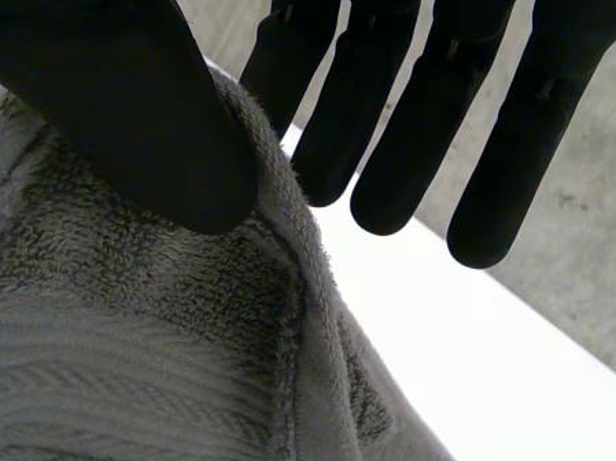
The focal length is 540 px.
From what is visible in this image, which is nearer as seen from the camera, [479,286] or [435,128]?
[435,128]

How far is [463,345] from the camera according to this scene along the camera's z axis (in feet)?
1.239

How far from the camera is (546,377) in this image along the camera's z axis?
1.332ft

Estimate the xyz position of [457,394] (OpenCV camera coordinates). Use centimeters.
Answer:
(9.1, 10.0, 32.3)

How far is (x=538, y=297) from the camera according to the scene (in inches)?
21.08

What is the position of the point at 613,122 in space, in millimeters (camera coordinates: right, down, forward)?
(274, -96, 481)

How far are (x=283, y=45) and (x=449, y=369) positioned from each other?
26.7cm

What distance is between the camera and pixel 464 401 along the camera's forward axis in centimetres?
32.0

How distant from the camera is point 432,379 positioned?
323 mm

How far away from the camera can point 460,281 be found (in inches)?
18.38

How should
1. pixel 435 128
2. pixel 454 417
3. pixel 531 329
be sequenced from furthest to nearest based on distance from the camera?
pixel 531 329
pixel 454 417
pixel 435 128

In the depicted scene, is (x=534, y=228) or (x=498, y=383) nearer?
(x=498, y=383)

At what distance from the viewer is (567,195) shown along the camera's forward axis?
50.8 centimetres

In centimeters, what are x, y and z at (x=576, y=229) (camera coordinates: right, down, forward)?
(25.6, -0.1, 51.1)

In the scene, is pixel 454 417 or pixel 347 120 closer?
pixel 347 120

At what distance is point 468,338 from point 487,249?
0.289 m

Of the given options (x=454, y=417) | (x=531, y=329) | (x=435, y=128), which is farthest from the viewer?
(x=531, y=329)

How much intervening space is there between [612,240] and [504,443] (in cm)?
28.4

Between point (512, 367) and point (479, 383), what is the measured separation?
58 millimetres

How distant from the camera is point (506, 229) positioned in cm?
12.0

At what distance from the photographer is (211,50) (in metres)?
0.646

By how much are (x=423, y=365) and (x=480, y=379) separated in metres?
0.049

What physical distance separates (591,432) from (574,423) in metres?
0.017
